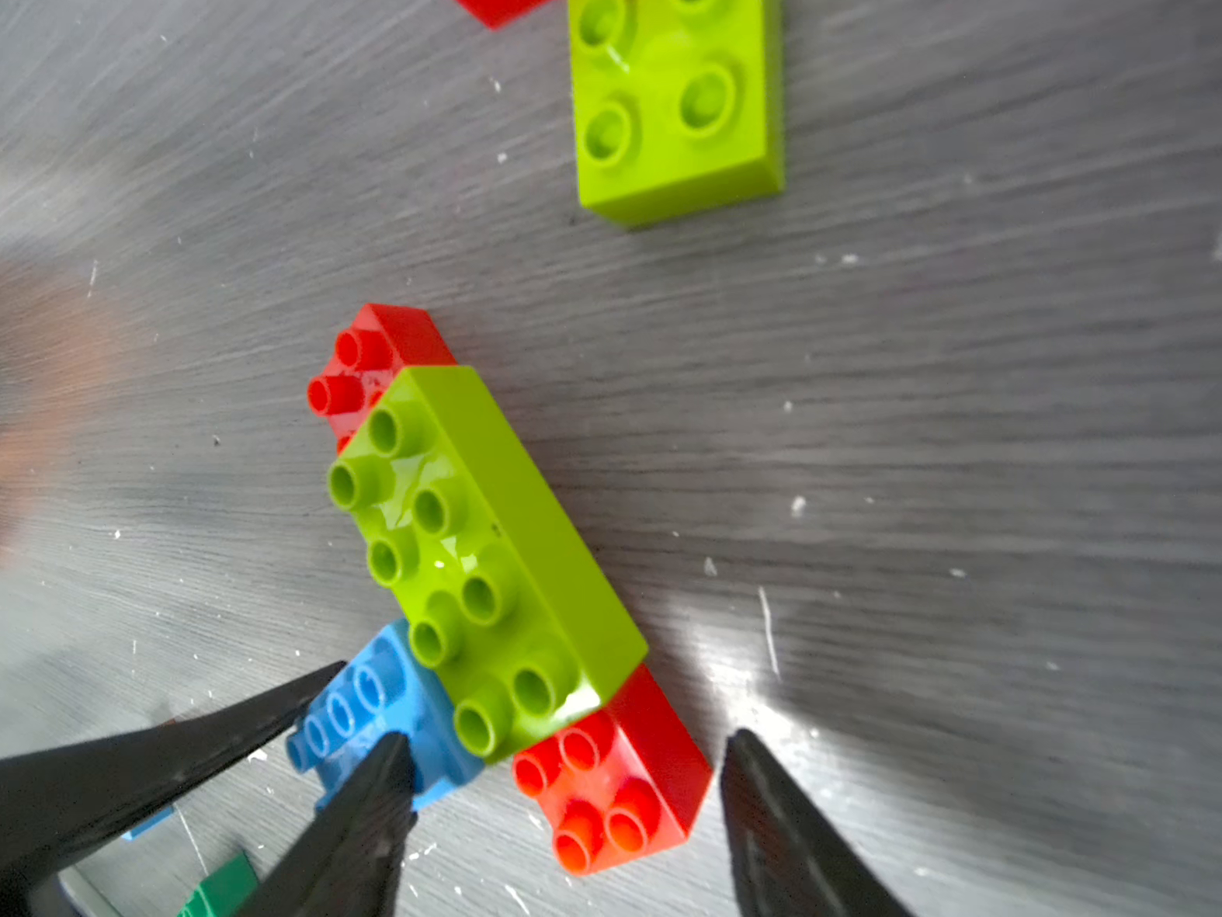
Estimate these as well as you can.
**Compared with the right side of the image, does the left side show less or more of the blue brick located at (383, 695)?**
more

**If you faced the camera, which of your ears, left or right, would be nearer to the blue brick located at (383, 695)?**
right

